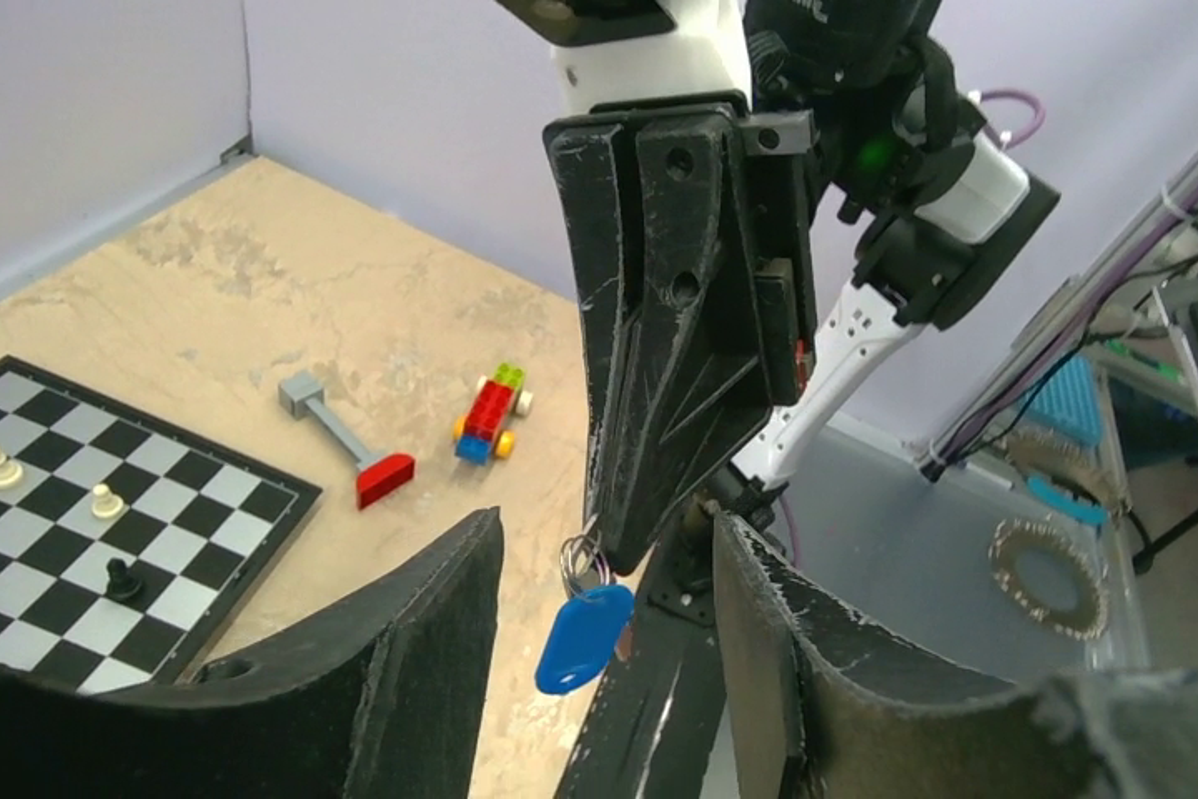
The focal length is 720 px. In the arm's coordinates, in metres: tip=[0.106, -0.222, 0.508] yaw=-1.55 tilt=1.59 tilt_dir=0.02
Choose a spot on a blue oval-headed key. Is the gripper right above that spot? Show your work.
Blue oval-headed key: at (596, 611)
Where the gripper would land: (543, 664)
Error right in the image ≈ 0.011 m
Error up in the image ≈ 0.010 m
Image right, in the arm's axes = (cos(yaw), sin(yaw)) = (cos(-1.55), sin(-1.55)) = (0.021, -1.000)
Image up, in the arm's axes = (-sin(yaw), cos(yaw)) = (1.000, 0.021)
Move = error right × image right + error up × image up = 0.011 × (0.021, -1.000) + 0.010 × (1.000, 0.021) = (0.010, -0.011) m
Goal = tip + move = (0.106, -0.222) + (0.010, -0.011) = (0.116, -0.233) m
Length of the move = √(0.010² + (-0.011)²) = 0.015 m
Lined up (within 0.02 m)? 0.015 < 0.02, so yes
